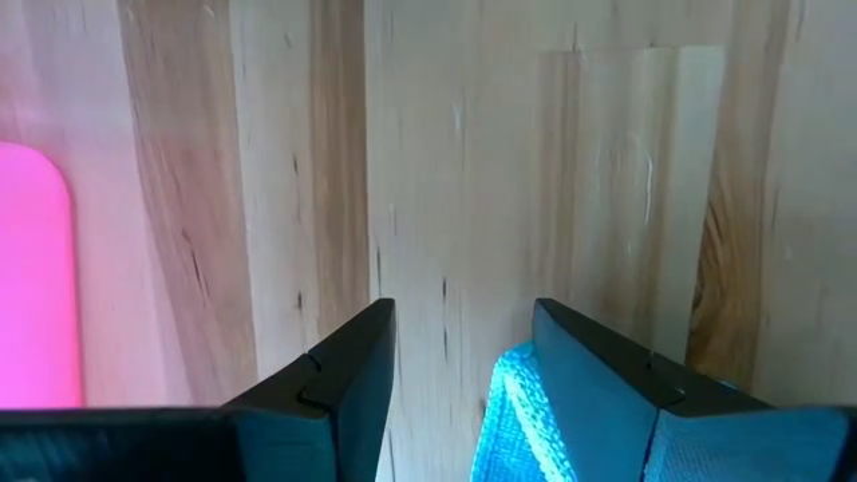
Figure out whether the light blue towel at <518, 449> lies left or right of the hand.
My answer: right.
As seen by the hand camera, should the hand move up or down to line up on the light blue towel at <518, 449>?
That's a move down.
